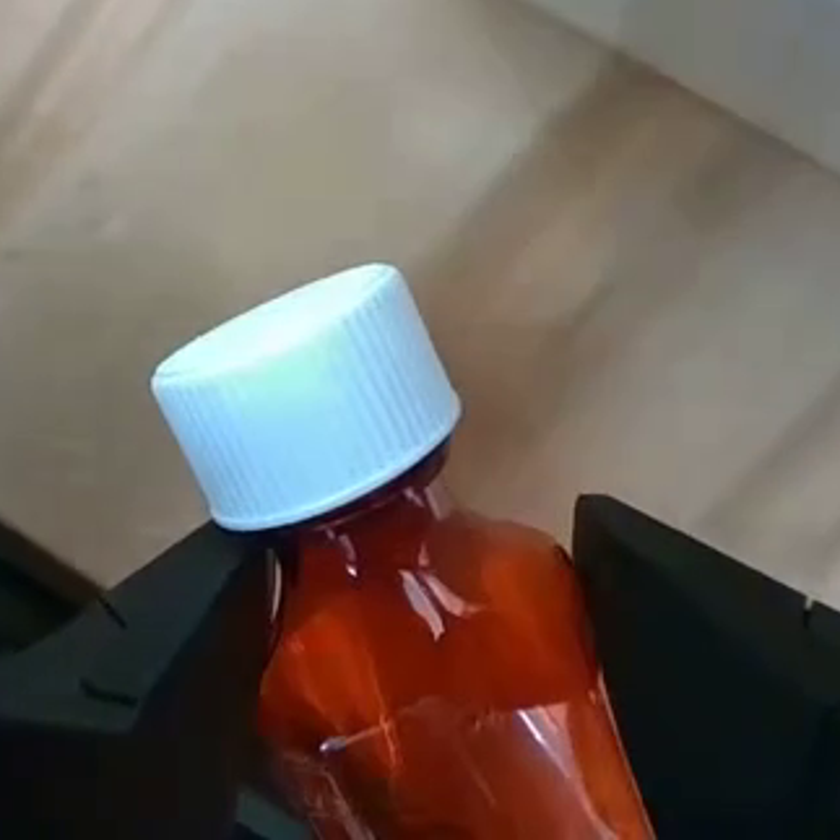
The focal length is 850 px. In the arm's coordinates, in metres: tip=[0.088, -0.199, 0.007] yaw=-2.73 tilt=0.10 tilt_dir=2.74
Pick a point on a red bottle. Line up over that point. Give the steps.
Red bottle: at (440, 669)
Spot straight below the gripper: (431, 526)
Error right in the image ≈ -0.002 m
Error up in the image ≈ -0.001 m
Image right, in the arm's axes = (cos(yaw), sin(yaw)) = (cos(-2.73), sin(-2.73)) = (-0.916, -0.400)
Image up, in the arm's axes = (-sin(yaw), cos(yaw)) = (0.400, -0.916)
Move = error right · image right + error up · image up = -0.002 · (-0.916, -0.400) + (-0.001) · (0.400, -0.916) = (0.001, 0.002) m
Target = tip + move = (0.088, -0.199) + (0.001, 0.002) = (0.089, -0.197) m
Distance to move = √(0.001² + 0.002²) = 0.002 m
Lined up already (within 0.02 m)? 0.002 < 0.02, so yes
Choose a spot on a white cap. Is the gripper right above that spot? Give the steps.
White cap: at (305, 393)
Spot straight below the gripper: (431, 526)
Error right in the image ≈ -0.016 m
Error up in the image ≈ 0.026 m
Image right, in the arm's axes = (cos(yaw), sin(yaw)) = (cos(-2.73), sin(-2.73)) = (-0.916, -0.400)
Image up, in the arm's axes = (-sin(yaw), cos(yaw)) = (0.400, -0.916)
Move = error right · image right + error up · image up = -0.016 · (-0.916, -0.400) + 0.026 · (0.400, -0.916) = (0.025, -0.017) m
Target = tip + move = (0.088, -0.199) + (0.025, -0.017) = (0.113, -0.216) m
Distance to move = √(0.025² + (-0.017)²) = 0.030 m
Lined up (within 0.02 m)? 0.030 ≥ 0.02, so no
